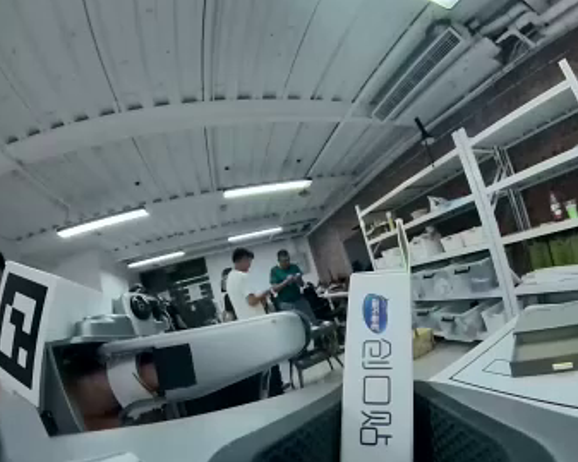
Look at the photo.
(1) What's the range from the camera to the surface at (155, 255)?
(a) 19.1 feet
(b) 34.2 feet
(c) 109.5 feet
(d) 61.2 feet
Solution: a
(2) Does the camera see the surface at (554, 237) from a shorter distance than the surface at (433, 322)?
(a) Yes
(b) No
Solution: a
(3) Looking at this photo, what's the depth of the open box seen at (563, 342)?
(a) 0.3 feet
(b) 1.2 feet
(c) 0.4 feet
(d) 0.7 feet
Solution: b
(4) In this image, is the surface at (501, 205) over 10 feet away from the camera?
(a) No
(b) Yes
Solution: a
